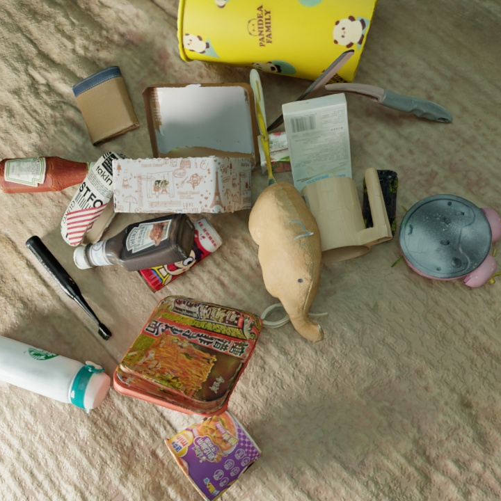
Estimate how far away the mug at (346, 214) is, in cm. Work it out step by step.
Edge pixels: (335, 177), (354, 258)
Actual size ≈ 11.7 cm
Size in the image = √((354 - 335)² + (258 - 177)²) = 83 px
Focal length ≈ 640 px
Depth = focal length · actual size / size in the image = 640 · 11.7 / 83 = 90.2 cm
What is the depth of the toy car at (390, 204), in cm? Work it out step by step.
Edge pixels: (394, 171), (392, 234)
Actual size ≈ 9.2 cm
Size in the image = √((394 - 392)² + (234 - 171)²) = 63 px
Depth = focal length · actual size / size in the image = 640 · 9.2 / 63 = 93.5 cm
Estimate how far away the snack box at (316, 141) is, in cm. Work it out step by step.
Edge pixels: (313, 98), (325, 178)
Actual size ≈ 11.5 cm
Size in the image = √((325 - 313)² + (178 - 98)²) = 81 px
Depth = focal length · actual size / size in the image = 640 · 11.5 / 81 = 90.9 cm
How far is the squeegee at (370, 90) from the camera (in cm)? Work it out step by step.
Edge pixels: (267, 126), (453, 118)
Actual size ≈ 26.5 cm
Size in the image = √((453 - 267)² + (126 - 118)²) = 186 px
Depth = focal length · actual size / size in the image = 640 · 26.5 / 186 = 91.2 cm
